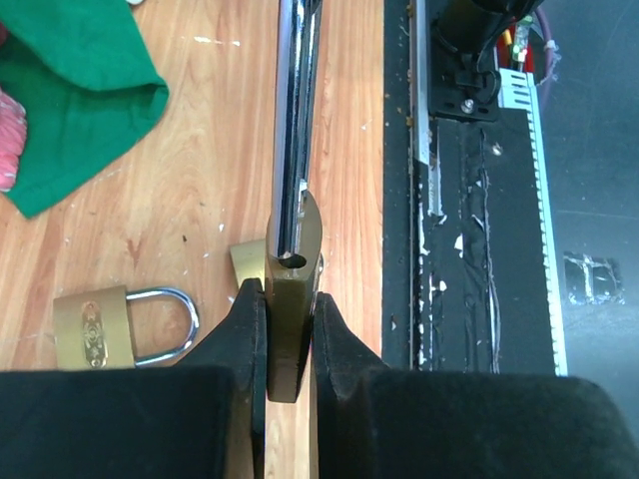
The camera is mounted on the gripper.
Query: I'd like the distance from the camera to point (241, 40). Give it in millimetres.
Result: Around 413 millimetres
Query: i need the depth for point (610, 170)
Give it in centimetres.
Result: Around 44.1 centimetres
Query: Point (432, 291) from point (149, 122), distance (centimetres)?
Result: Around 28.2 centimetres
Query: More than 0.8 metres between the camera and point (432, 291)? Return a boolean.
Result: False
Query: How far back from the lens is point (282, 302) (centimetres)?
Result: Around 10.9 centimetres
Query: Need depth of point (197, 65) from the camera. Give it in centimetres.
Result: Around 39.5 centimetres
